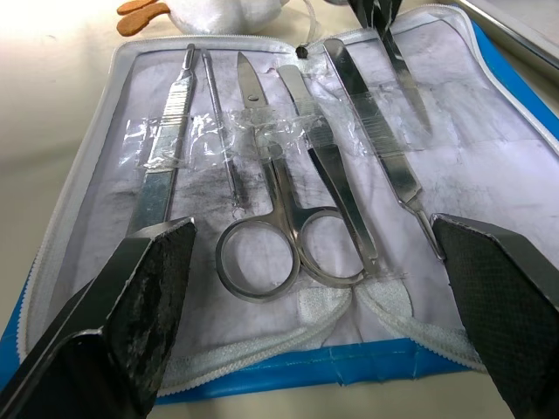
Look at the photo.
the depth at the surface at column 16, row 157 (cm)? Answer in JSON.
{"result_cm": 12.3}
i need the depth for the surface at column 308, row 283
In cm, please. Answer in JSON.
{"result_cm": 9.2}
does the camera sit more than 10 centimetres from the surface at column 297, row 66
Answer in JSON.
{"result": true}
